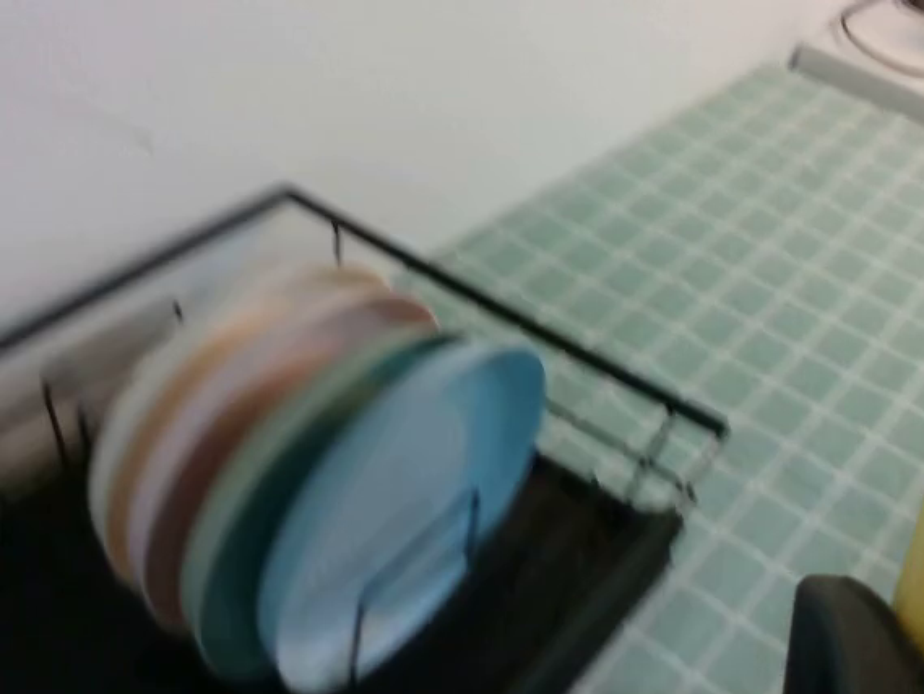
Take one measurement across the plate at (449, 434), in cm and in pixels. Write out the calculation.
Real span ≈ 16.6 cm
Opposite edges: (283, 678), (505, 348)
Apparent span = √((505 − 283)² + (678 − 348)²) = 398 px
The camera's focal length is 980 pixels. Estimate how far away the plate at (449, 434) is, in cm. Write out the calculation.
Distance from the camera = focal length × real span / apparent span = 980 × 16.6 / 398 = 40.9 cm
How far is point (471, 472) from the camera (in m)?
0.483
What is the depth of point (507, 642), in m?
0.487
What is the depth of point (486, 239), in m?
0.750
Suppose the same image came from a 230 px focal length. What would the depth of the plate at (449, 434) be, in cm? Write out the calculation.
Distance from the camera = focal length × real span / apparent span = 230 × 16.6 / 398 = 9.6 cm
